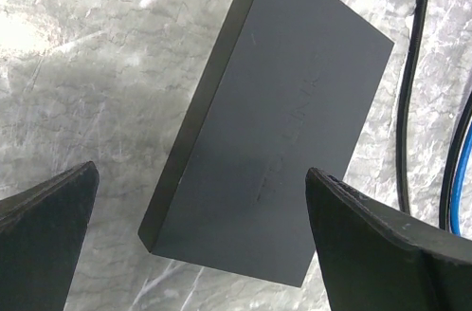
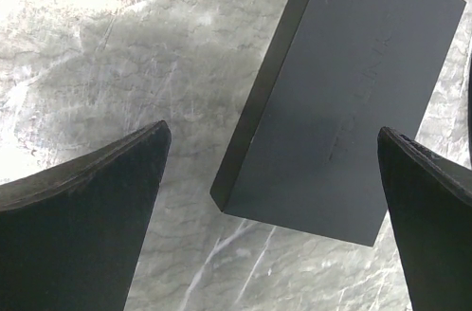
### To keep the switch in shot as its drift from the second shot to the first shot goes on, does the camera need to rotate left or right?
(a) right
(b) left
(b)

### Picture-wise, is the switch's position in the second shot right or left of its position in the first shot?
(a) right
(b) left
(a)

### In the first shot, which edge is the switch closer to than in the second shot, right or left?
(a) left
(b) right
(a)

